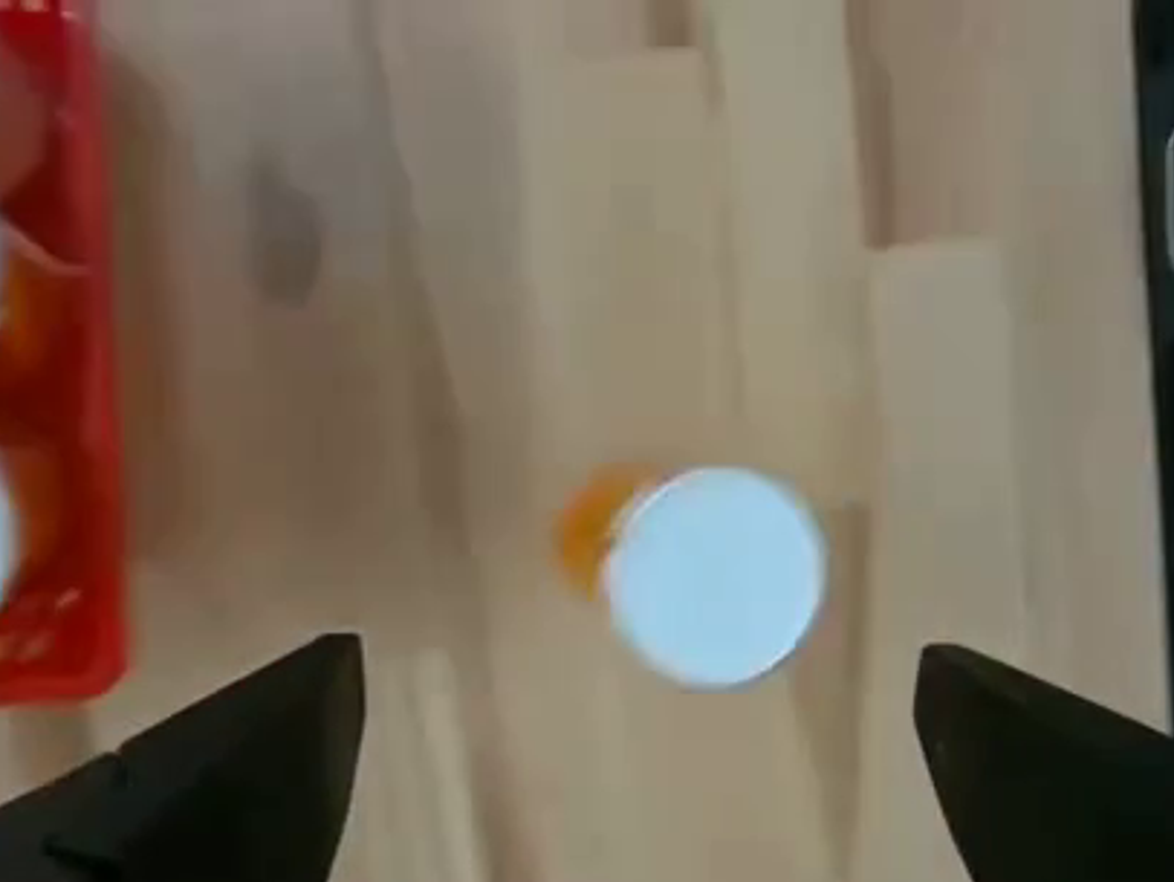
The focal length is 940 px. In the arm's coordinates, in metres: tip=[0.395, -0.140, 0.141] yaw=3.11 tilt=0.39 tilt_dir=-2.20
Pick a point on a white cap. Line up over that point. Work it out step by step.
White cap: pixel (715, 568)
Where the gripper would land: (491, 587)
Gap right in the image ~ 0.037 m
Gap up in the image ~ 0.009 m
Image right, in the arm's axes = (cos(yaw), sin(yaw)) = (cos(3.11), sin(3.11)) = (-1.000, 0.032)
Image up, in the arm's axes = (-sin(yaw), cos(yaw)) = (-0.032, -1.000)
Move = gap right * image right + gap up * image up = 0.037 * (-1.000, 0.032) + 0.009 * (-0.032, -1.000) = (-0.037, -0.008) m
Goal = tip + move = (0.395, -0.140) + (-0.037, -0.008) = (0.358, -0.148) m
Length of the move = sqrt((-0.037)**2 + (-0.008)**2) = 0.038 m
Lined up before moving (within 0.02 m)? 0.038 >= 0.02, so no
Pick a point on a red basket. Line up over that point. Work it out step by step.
Red basket: pixel (47, 654)
Where the gripper would land: (491, 587)
Gap right in the image ~ -0.091 m
Gap up in the image ~ -0.006 m
Image right, in the arm's axes = (cos(yaw), sin(yaw)) = (cos(3.11), sin(3.11)) = (-1.000, 0.032)
Image up, in the arm's axes = (-sin(yaw), cos(yaw)) = (-0.032, -1.000)
Move = gap right * image right + gap up * image up = -0.091 * (-1.000, 0.032) + (-0.006) * (-0.032, -1.000) = (0.091, 0.003) m
Goal = tip + move = (0.395, -0.140) + (0.091, 0.003) = (0.486, -0.137) m
Length of the move = sqrt(0.091**2 + 0.003**2) = 0.091 m
Lined up before moving (within 0.02 m)? 0.091 >= 0.02, so no
